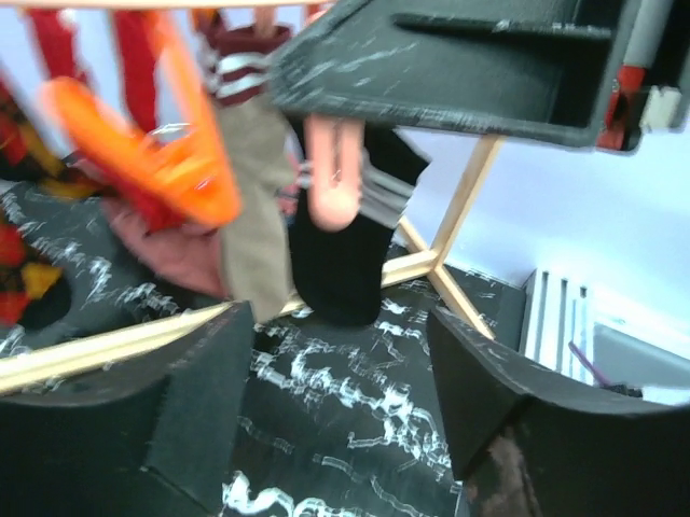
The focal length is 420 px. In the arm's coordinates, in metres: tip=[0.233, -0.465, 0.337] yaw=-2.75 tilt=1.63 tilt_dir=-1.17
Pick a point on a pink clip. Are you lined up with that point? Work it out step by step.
Pink clip: at (329, 173)
Where the gripper would land, going straight down: below the picture
Gap right in the picture ~ -0.011 m
Gap up in the picture ~ 0.011 m
Picture right, in the arm's axes = (cos(yaw), sin(yaw)) = (cos(-2.75), sin(-2.75)) = (-0.924, -0.382)
Picture up, in the arm's axes = (-sin(yaw), cos(yaw)) = (0.382, -0.924)
Move = gap right * picture right + gap up * picture up = -0.011 * (-0.924, -0.382) + 0.011 * (0.382, -0.924) = (0.014, -0.006) m
New position = tip + move = (0.233, -0.465) + (0.014, -0.006) = (0.247, -0.471) m
Distance to move = sqrt(0.014**2 + (-0.006)**2) = 0.015 m
Lined up (within 0.02 m)? 0.015 < 0.02, so yes
